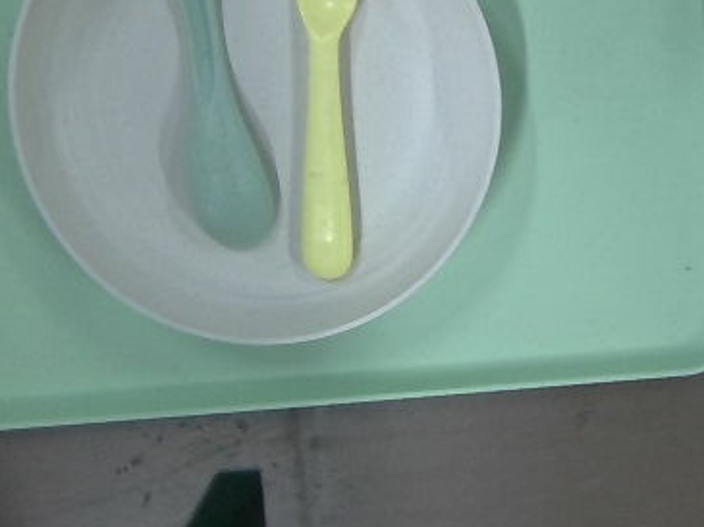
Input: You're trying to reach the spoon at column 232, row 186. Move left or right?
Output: Left
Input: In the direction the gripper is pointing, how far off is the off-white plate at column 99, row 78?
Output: About 224 millimeters
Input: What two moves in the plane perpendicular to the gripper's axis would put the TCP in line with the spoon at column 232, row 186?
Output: 114 millimeters to the left, 27 millimeters up
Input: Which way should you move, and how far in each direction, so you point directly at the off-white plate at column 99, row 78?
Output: 168 millimeters to the left, 73 millimeters up
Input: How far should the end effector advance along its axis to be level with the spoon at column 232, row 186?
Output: About 227 millimeters
